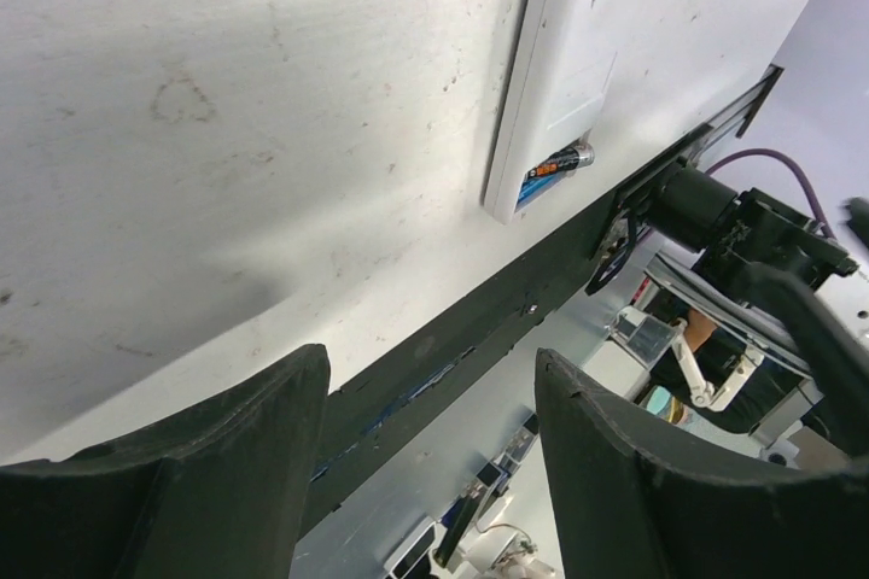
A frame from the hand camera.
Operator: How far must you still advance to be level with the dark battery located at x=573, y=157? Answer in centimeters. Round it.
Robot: 11
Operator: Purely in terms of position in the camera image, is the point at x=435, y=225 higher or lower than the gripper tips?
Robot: higher
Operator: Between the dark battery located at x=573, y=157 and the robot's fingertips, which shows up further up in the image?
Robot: the dark battery located at x=573, y=157
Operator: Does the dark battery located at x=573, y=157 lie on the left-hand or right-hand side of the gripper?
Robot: right
